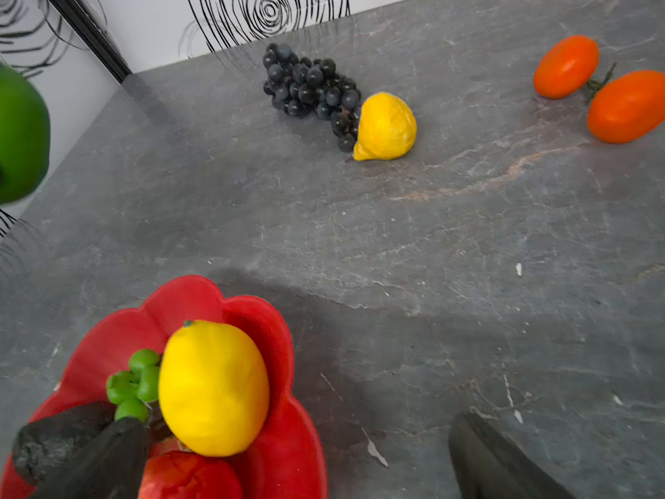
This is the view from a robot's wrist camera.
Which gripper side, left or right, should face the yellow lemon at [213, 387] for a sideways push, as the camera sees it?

Left.

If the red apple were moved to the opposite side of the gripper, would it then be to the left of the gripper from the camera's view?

No.

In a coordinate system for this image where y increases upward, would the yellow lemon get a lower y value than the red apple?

No.

